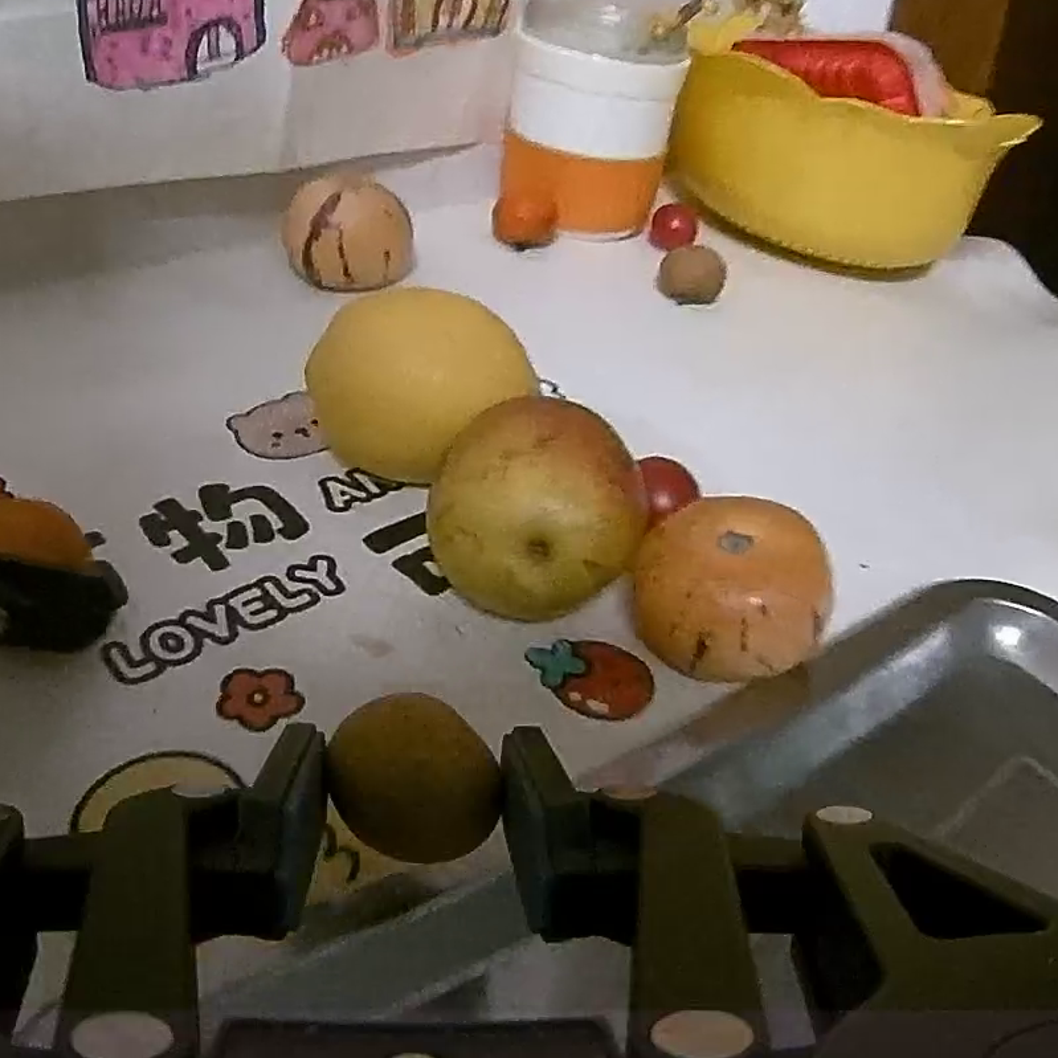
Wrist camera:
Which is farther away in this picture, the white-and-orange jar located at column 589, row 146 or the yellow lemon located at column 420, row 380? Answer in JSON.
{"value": "white-and-orange jar"}

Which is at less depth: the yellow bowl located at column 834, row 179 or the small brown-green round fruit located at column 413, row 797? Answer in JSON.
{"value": "small brown-green round fruit"}

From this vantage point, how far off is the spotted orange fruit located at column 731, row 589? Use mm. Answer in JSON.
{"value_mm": 216}

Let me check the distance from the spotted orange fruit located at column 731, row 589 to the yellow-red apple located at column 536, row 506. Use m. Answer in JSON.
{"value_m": 0.049}

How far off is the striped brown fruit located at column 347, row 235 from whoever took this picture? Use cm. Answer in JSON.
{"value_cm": 37.1}

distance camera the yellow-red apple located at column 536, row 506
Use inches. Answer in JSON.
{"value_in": 8.5}

